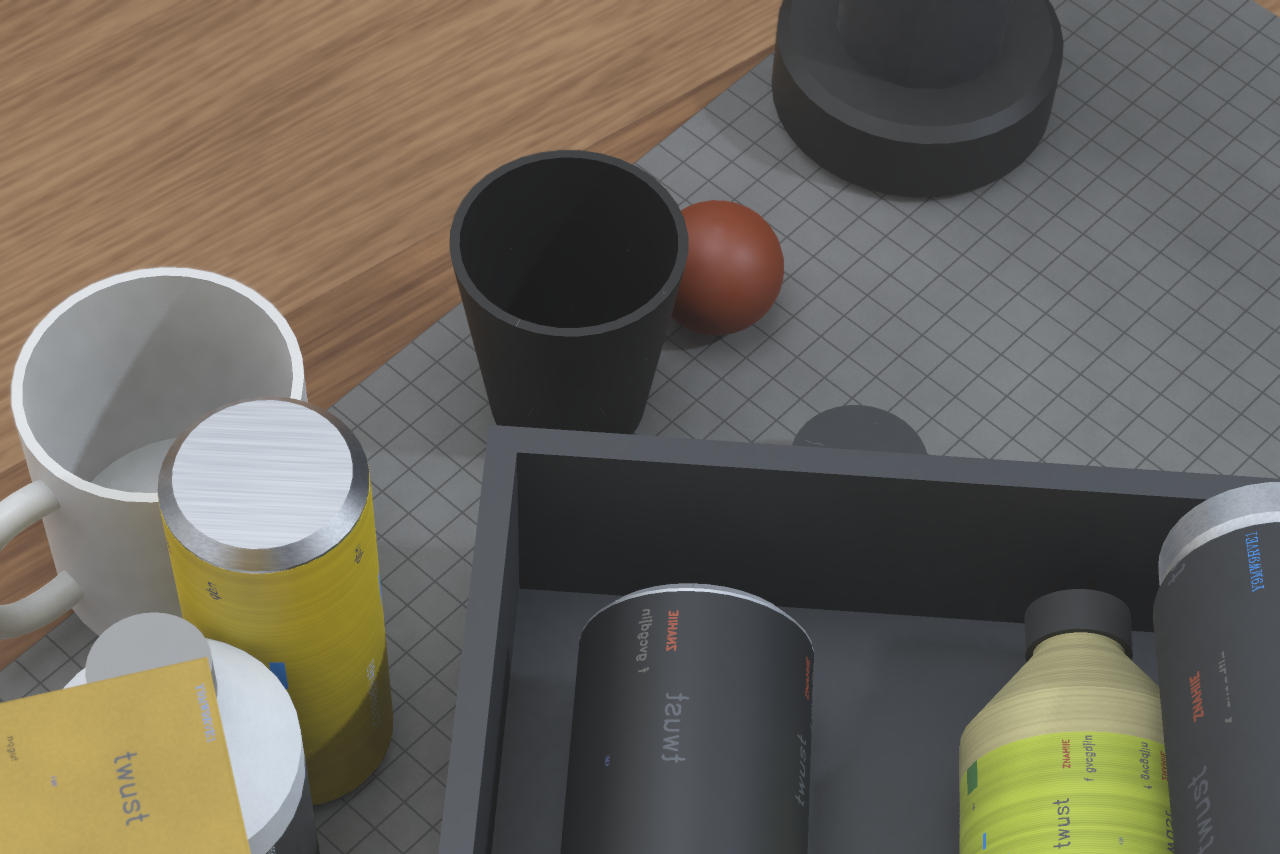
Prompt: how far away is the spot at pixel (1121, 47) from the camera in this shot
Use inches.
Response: 37.9 in

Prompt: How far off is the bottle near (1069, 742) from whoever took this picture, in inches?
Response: 28.5 in

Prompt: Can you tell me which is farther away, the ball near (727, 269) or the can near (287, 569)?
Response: the ball

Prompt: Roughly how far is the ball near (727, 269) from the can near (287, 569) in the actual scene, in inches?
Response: 8.8 in

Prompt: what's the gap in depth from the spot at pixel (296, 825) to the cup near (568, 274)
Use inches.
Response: 6.3 in

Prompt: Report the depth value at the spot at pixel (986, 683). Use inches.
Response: 31.9 in

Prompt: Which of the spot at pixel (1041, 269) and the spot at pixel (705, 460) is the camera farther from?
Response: the spot at pixel (1041, 269)

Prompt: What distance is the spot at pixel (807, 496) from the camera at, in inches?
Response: 30.5 in

